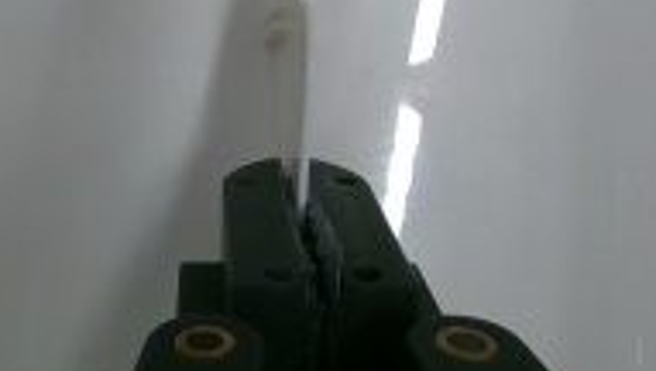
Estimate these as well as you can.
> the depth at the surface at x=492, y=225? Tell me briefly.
The camera sees the surface at x=492, y=225 at a depth of 16.8 centimeters.
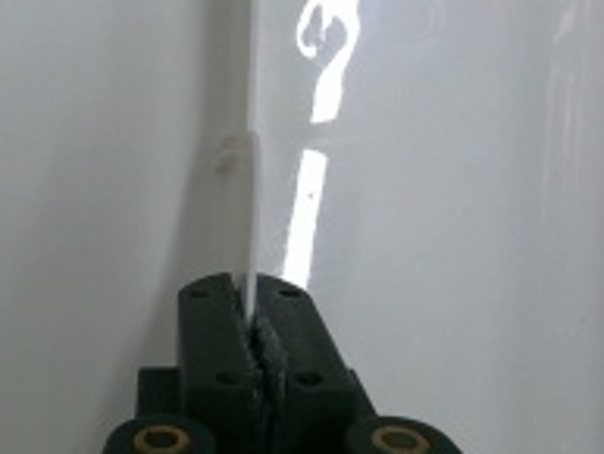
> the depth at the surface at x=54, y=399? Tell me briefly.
The camera sees the surface at x=54, y=399 at a depth of 16.9 centimeters.
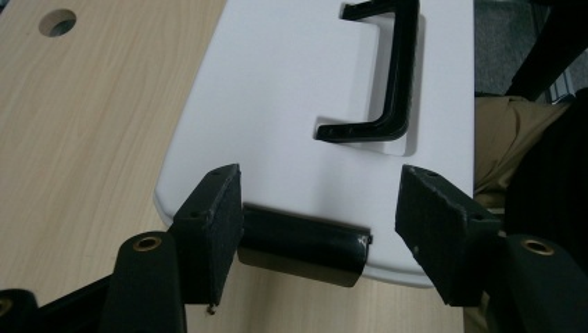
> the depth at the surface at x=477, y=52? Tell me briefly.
The camera sees the surface at x=477, y=52 at a depth of 113.1 centimeters.
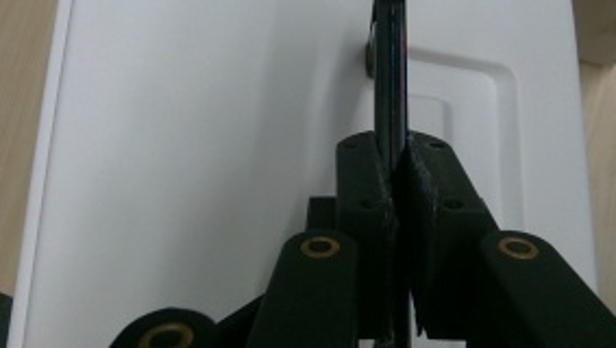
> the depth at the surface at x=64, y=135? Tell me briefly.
The camera sees the surface at x=64, y=135 at a depth of 12.2 centimeters.
